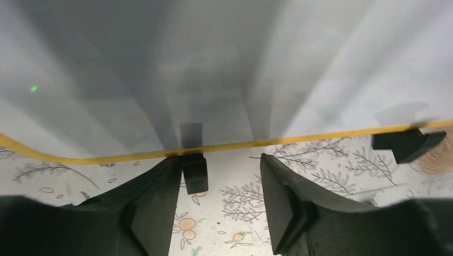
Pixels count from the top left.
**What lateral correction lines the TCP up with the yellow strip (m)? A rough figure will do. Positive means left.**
0.11

